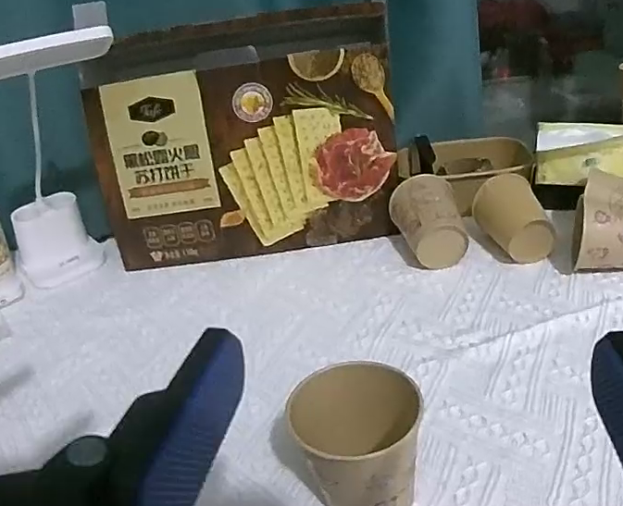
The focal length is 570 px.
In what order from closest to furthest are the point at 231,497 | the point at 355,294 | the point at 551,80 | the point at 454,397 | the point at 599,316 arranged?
the point at 231,497, the point at 454,397, the point at 599,316, the point at 355,294, the point at 551,80

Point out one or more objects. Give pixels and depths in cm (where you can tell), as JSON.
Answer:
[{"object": "brown paper cup", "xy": [357, 444]}, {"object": "white tablecloth", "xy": [499, 398], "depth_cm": 38.8}, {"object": "cracker box", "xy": [240, 148], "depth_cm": 58.3}]

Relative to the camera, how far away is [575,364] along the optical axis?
1.304 feet

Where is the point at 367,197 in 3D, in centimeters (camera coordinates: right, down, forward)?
(6.0, -6.0, 61.6)

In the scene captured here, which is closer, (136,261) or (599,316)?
(599,316)

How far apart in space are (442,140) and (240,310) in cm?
34.6

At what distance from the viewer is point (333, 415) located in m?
0.325

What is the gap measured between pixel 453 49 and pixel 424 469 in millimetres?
485

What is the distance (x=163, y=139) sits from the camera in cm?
57.6

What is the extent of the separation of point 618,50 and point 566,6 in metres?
0.193

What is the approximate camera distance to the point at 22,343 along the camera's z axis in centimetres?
53.1

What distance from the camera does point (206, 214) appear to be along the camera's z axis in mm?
616

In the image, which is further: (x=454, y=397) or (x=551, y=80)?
(x=551, y=80)

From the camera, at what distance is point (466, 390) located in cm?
40.2

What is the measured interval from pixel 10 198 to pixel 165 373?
40.9cm

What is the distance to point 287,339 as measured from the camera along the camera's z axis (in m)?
0.496

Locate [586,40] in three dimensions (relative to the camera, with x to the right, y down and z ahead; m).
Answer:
(0.647, -0.504, 1.172)

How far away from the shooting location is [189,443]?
0.306 feet
